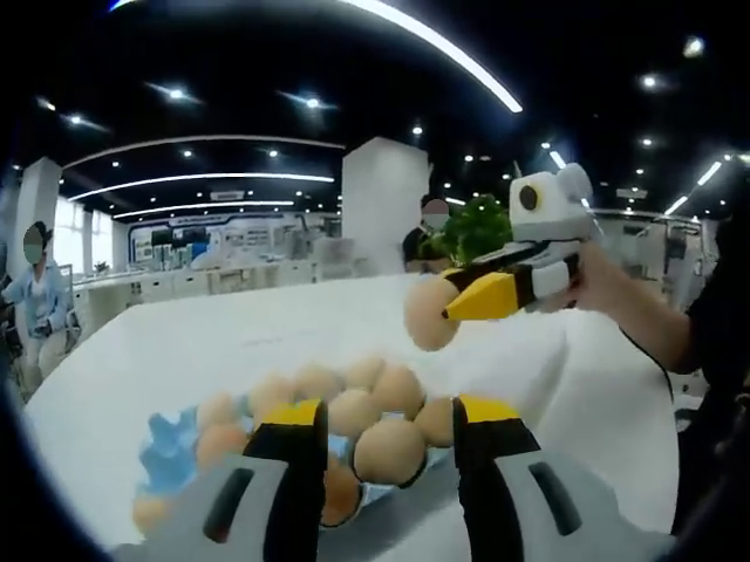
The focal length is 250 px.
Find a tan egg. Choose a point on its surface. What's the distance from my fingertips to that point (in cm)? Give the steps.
Where the fingertips would meet: at (379, 381), depth ~ 12.4 cm
Tan egg: at (430, 330), depth ~ 16.0 cm
Forward = object depth - fingertip depth = 16.0 - 12.4 = 3.6 cm
Right of the fingertips ~ 3.3 cm
Down from the fingertips ~ -2.1 cm
Straight-line distance = sqrt(forward**2 + right**2 + down**2) = sqrt(3.6**2 + 3.3**2 + (-2.1)**2) = 5.3 cm
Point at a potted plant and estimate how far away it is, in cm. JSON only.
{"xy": [475, 231], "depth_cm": 73.6}
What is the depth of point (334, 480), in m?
0.089
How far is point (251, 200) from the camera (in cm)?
474.0
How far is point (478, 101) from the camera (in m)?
2.433
